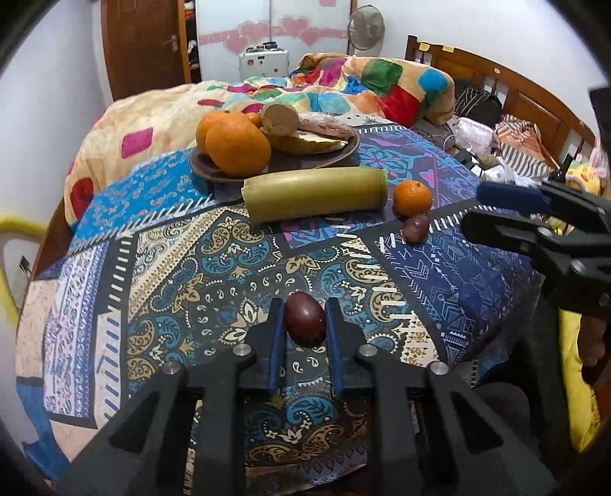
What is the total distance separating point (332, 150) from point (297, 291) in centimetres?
16.5

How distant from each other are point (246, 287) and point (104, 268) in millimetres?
139

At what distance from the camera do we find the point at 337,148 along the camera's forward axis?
0.750 ft

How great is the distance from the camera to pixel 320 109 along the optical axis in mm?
544

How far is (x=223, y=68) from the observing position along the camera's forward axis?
142.7 centimetres

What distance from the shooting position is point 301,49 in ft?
4.941

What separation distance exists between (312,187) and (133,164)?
1.574 ft

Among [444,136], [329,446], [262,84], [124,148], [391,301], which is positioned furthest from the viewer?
[262,84]

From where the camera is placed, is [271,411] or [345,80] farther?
[345,80]

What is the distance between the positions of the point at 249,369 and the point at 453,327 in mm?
116

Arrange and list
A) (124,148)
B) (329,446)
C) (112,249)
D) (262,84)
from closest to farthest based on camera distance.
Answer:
(329,446)
(112,249)
(124,148)
(262,84)

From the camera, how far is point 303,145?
8.82 inches

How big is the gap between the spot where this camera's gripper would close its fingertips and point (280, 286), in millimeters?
21

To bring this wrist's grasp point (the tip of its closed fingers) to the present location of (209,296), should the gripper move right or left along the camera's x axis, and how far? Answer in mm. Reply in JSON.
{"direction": "left", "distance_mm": 59}

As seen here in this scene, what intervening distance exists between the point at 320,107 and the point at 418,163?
16.18 inches

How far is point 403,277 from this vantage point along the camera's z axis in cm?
14.1

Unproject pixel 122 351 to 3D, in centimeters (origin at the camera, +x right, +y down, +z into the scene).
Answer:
(-11.5, 6.6, 10.2)

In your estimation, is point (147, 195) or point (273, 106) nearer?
point (273, 106)

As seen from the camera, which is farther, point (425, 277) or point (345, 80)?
point (345, 80)

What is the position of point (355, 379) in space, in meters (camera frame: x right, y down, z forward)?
(0.016, 0.044, 0.068)

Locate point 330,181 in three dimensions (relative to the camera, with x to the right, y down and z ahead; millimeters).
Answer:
(17, -46, 162)

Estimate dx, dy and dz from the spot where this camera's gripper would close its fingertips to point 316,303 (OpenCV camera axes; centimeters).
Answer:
(0.6, -0.6, -1.4)

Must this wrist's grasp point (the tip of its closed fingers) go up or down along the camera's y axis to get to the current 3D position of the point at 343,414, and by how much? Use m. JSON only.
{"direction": "down", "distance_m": 0.045}

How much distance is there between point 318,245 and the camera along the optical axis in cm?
16.2

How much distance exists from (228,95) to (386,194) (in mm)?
742

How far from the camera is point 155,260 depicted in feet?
0.504

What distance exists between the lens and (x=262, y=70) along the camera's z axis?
130.5cm
